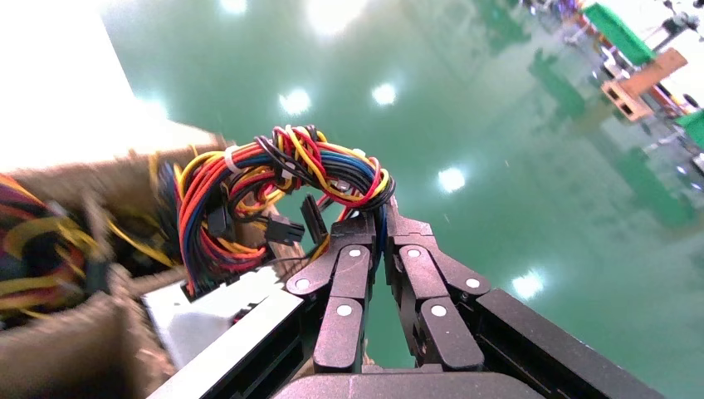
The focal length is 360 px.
depth of point (24, 284):
8 inches
point (22, 187) ↔ point (118, 315) distance:
3 inches
distance point (24, 284) to point (111, 327):
2 inches
